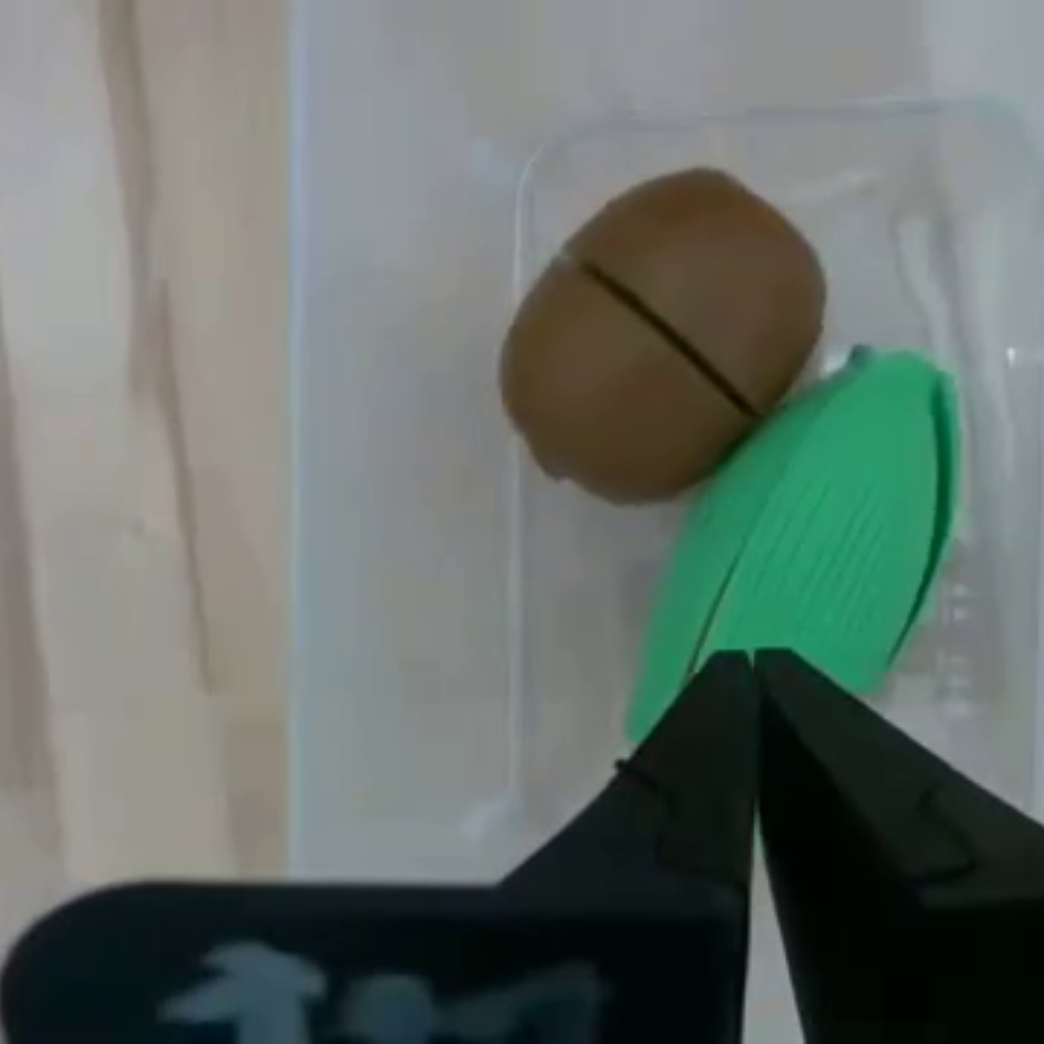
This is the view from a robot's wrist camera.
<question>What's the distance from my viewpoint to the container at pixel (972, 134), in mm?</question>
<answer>209 mm.</answer>
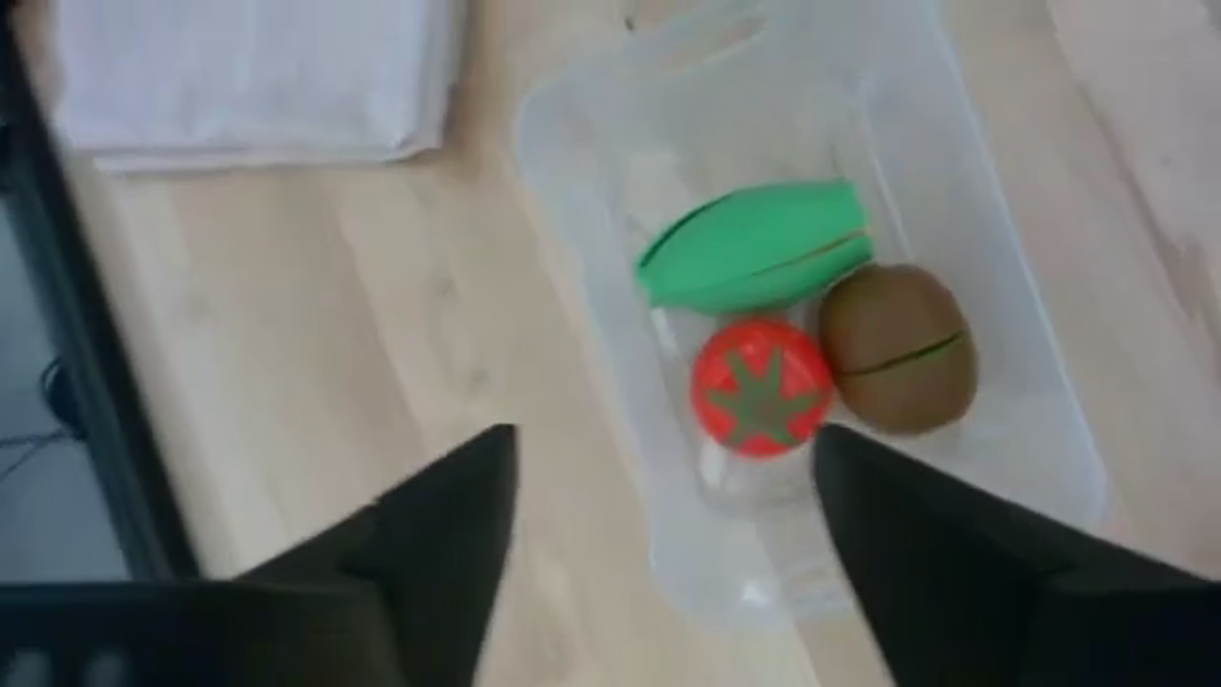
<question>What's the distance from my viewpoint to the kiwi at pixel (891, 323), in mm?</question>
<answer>212 mm.</answer>
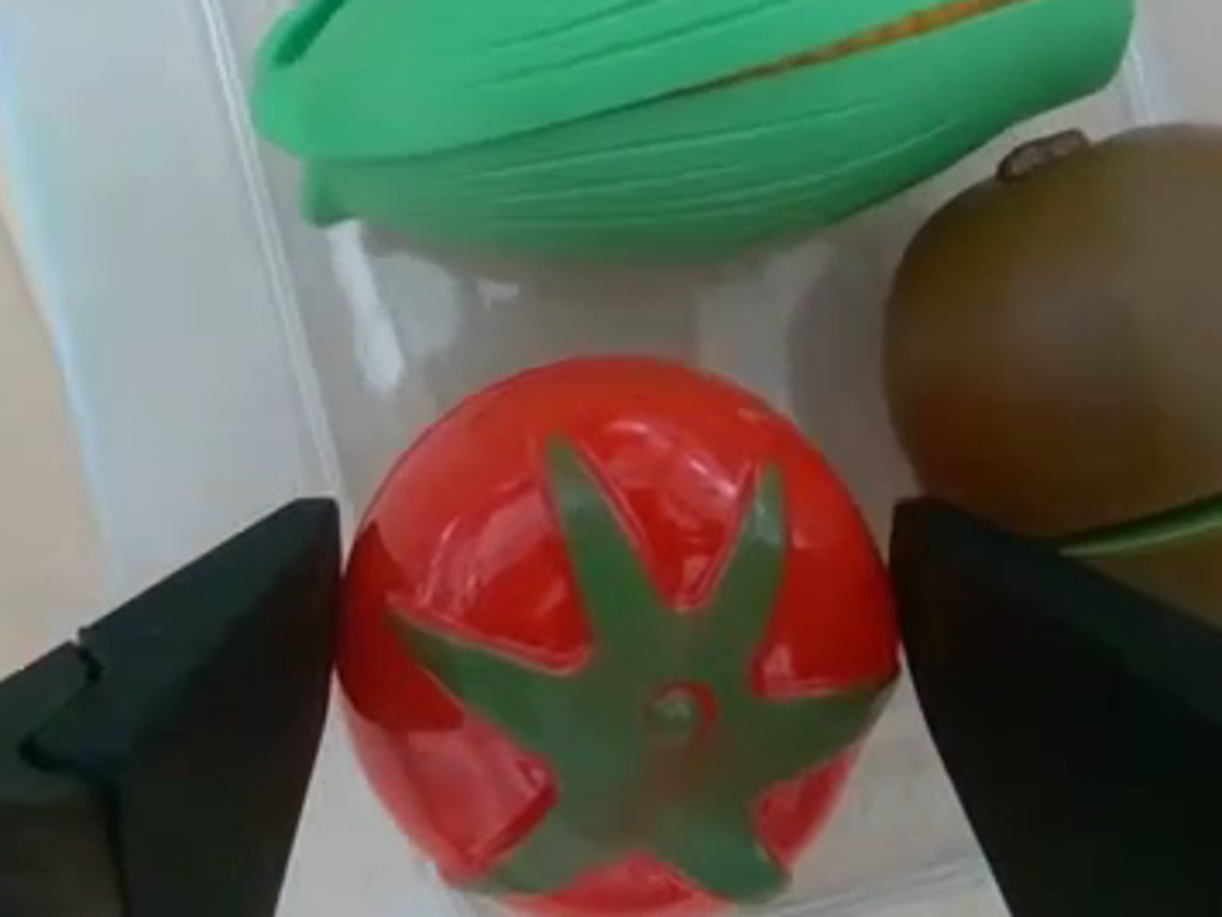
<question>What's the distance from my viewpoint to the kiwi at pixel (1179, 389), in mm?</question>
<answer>97 mm.</answer>
